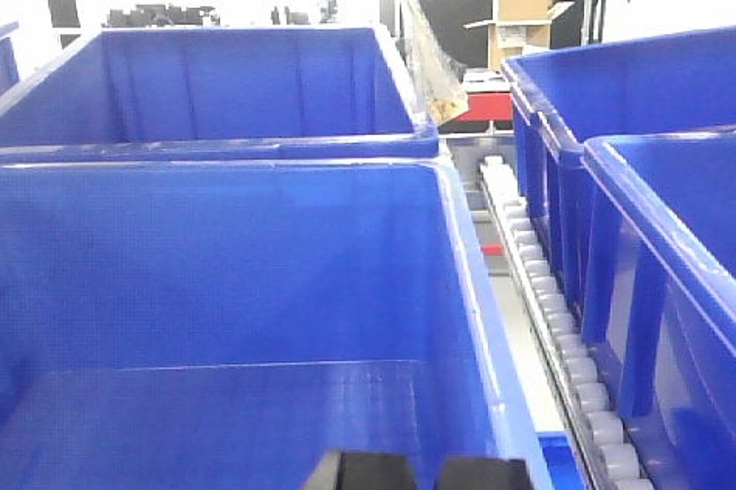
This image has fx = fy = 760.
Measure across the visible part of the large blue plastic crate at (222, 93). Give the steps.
Actual size ≈ 35.0 cm
Endpoints: (0, 101), (410, 88)
Size in the image = √((410 - 0)² + (101 - 88)²) = 410 px
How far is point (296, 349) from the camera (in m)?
0.59
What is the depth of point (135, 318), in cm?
56.5
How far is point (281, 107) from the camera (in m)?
0.96
